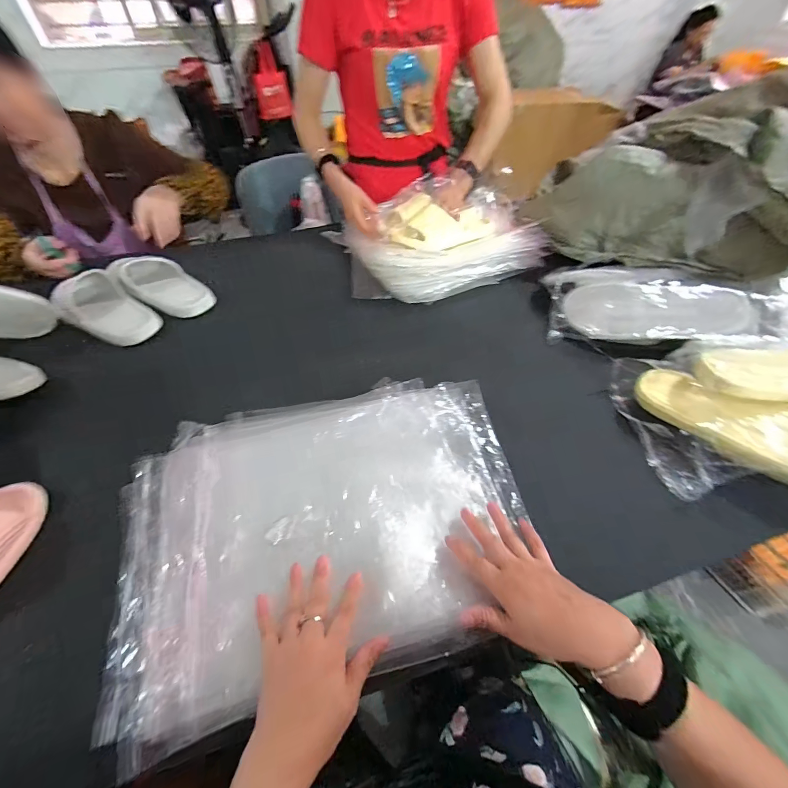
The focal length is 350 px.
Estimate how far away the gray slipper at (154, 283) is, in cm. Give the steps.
Edges: (122, 258), (204, 313)
Real span parallel to the image plane ≈ 21.1 cm
Span in the image = √((204 − 122)² + (313 − 258)²) = 99 px
Depth = focal length × real span ÷ span in the image = 350 × 21.1 ÷ 99 = 74.6 cm
